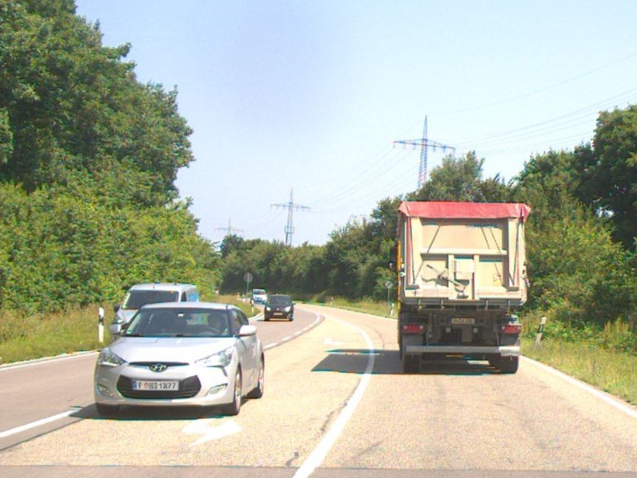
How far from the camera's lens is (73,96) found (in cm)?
6983

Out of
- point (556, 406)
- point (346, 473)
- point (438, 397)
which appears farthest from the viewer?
point (438, 397)

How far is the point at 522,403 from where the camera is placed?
58.8 feet

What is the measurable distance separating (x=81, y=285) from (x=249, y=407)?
35759 millimetres

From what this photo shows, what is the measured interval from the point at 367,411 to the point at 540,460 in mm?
5222

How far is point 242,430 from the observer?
14229 mm

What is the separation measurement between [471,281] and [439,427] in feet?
31.7

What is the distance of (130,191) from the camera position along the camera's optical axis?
7118 cm

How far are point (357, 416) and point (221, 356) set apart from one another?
237cm

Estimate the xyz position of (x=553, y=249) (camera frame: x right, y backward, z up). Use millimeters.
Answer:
(12092, -62441, -485)

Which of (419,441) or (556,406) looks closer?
(419,441)

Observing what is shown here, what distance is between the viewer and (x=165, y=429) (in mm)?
14368

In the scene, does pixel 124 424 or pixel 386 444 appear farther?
pixel 124 424

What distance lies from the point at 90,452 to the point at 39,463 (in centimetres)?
86

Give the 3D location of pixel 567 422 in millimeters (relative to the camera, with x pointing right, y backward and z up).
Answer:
(3119, -15143, -2197)

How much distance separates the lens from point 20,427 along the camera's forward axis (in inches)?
572

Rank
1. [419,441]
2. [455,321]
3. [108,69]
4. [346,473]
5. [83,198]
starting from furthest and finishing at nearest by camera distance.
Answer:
[108,69], [83,198], [455,321], [419,441], [346,473]

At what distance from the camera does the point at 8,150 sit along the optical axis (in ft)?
206

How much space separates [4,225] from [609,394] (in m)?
32.0

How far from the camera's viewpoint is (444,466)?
11057 mm

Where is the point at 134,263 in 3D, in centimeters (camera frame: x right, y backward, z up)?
(-892, -6189, -116)

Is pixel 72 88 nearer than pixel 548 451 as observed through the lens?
No

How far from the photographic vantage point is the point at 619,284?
45.9 m
